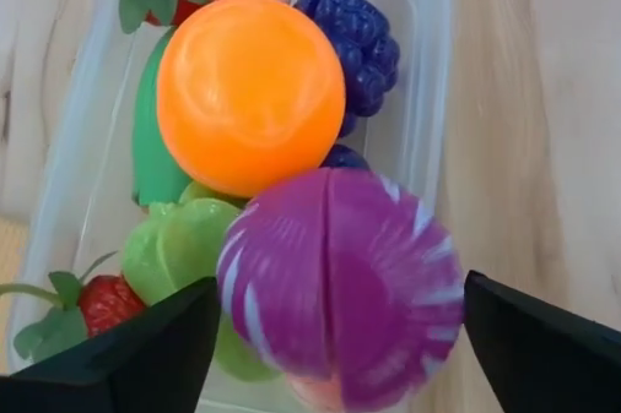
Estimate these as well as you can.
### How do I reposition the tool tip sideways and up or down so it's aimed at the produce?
22 mm to the left; 53 mm up.

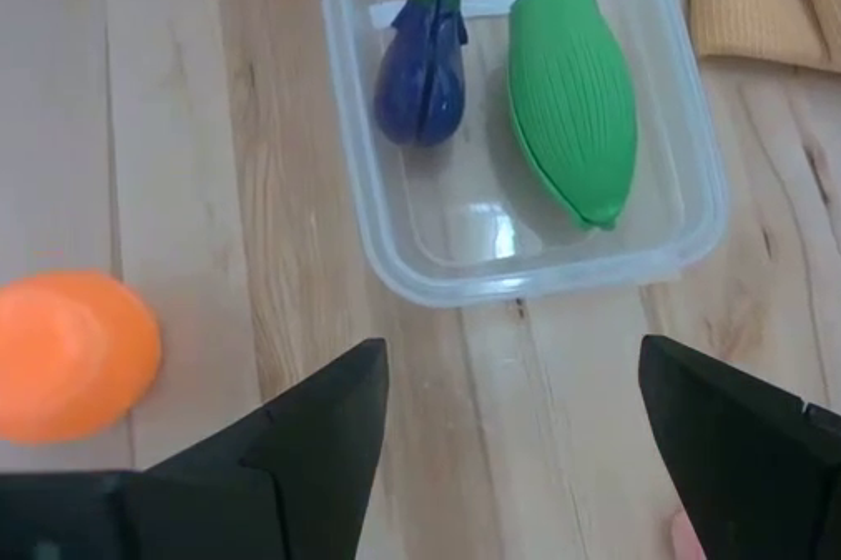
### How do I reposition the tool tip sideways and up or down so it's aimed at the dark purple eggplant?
25 mm to the left; 51 mm up.

